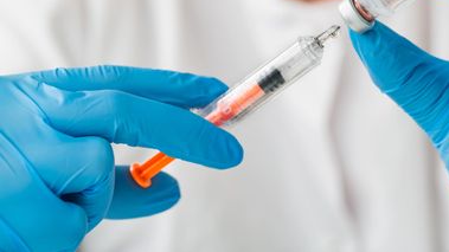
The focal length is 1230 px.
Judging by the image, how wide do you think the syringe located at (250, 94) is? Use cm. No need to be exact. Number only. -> 1
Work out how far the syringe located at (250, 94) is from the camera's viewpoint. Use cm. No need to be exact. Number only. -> 44
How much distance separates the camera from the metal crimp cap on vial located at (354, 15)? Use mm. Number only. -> 423
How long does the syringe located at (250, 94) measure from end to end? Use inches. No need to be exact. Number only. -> 4
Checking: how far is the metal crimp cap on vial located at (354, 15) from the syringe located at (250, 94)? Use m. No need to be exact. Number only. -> 0.05
